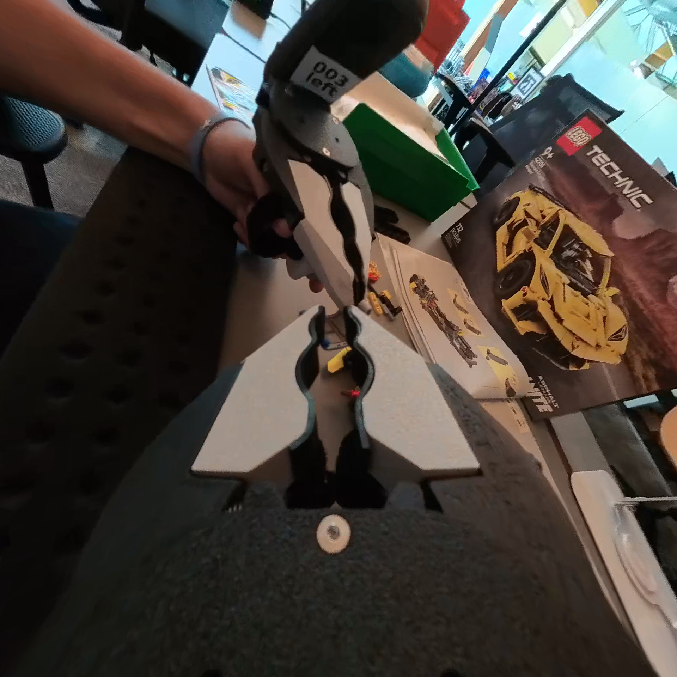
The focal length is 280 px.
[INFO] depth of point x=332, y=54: 16.8 centimetres
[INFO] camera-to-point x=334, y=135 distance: 20.4 centimetres
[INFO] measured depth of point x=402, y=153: 44.7 centimetres
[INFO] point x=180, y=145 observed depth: 23.5 centimetres
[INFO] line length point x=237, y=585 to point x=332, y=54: 24.1 centimetres
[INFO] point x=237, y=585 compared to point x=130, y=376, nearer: point x=237, y=585
